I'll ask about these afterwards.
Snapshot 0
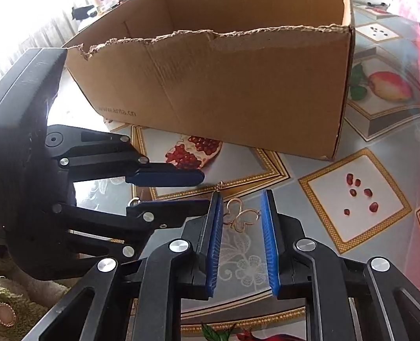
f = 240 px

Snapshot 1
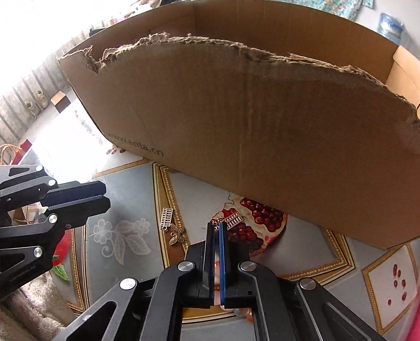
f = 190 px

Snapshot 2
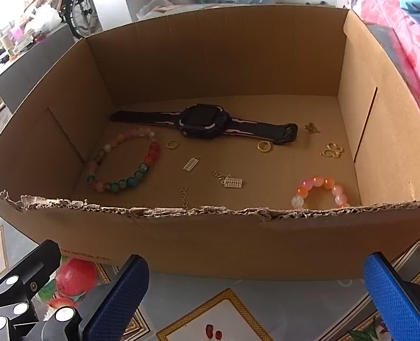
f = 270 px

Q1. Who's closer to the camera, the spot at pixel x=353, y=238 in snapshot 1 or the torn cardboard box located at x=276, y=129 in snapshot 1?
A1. torn cardboard box located at x=276, y=129 in snapshot 1

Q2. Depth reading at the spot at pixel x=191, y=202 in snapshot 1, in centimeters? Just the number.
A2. 14.3

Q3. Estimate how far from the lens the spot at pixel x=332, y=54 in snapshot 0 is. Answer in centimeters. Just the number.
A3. 9.8

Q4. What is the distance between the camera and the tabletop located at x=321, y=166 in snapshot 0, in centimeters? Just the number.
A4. 17.1

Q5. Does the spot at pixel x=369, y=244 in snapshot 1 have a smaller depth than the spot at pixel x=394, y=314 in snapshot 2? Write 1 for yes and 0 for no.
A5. 0

